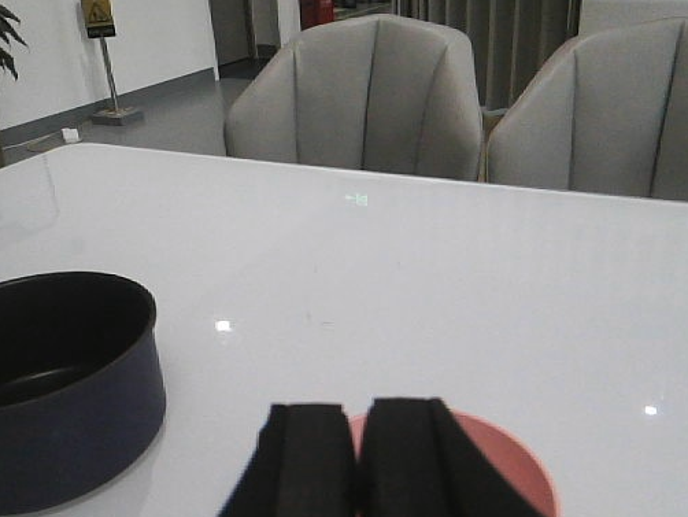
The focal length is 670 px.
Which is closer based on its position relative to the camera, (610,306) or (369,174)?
(610,306)

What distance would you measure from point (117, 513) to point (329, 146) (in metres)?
0.961

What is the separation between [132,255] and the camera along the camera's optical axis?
29.57 inches

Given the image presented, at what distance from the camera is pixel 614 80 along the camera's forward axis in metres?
1.079

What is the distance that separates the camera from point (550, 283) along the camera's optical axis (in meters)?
0.651

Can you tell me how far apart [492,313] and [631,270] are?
0.165 meters

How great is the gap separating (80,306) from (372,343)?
0.236 meters

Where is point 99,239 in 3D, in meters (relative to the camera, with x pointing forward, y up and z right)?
(0.799, 0.023, -0.289)

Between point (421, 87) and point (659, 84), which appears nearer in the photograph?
point (659, 84)

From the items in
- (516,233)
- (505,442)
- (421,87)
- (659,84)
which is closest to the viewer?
(505,442)

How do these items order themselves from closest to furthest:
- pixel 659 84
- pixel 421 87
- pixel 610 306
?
pixel 610 306, pixel 659 84, pixel 421 87

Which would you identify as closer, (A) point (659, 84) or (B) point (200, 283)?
(B) point (200, 283)

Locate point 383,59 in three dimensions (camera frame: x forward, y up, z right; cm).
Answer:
(124.1, 36.3, 7.1)

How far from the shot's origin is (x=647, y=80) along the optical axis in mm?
1071

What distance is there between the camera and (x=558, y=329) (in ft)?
1.885

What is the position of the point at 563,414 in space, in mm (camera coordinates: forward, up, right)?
(475, -110, 154)

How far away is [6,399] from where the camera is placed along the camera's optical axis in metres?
0.513

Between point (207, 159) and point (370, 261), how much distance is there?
460 mm

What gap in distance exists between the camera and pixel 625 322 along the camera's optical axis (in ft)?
1.907

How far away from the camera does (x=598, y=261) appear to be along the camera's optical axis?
0.688 metres

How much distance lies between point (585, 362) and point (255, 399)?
0.846ft

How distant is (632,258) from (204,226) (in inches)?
18.93

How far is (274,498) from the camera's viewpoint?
0.283ft
